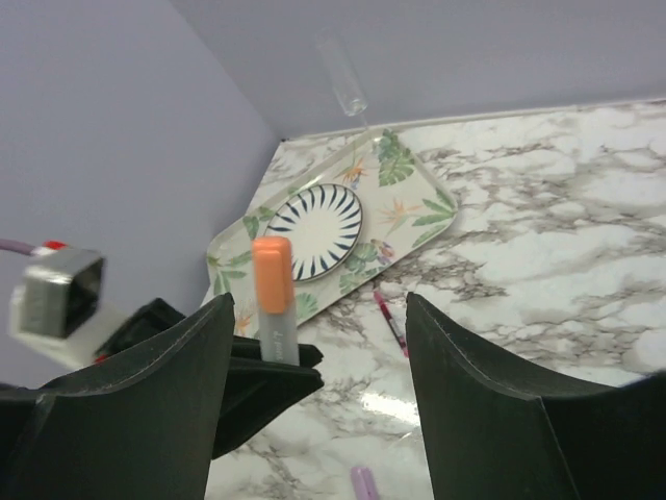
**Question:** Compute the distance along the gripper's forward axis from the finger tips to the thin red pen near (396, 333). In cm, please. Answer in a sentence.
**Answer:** Looking down the gripper's axis, the fingertips are behind the thin red pen near (396, 333) by 19.8 centimetres.

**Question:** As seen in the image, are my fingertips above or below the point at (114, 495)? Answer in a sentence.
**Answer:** In the image, the fingertips are above the point at (114, 495).

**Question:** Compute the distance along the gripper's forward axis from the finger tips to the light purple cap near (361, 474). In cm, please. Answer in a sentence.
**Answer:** Looking down the gripper's axis, the fingertips are behind the light purple cap near (361, 474) by 3.1 centimetres.

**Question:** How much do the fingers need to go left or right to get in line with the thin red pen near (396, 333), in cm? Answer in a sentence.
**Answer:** The left-right offset of the thin red pen near (396, 333) with respect to the end effector is 9.2 centimetres to the right.

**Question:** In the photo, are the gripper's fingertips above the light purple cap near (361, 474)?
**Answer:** Yes.

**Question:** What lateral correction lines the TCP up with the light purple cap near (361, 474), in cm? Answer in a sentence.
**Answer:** For the fingers to line up with the light purple cap near (361, 474), the hand should shift 3.8 centimetres to the right.

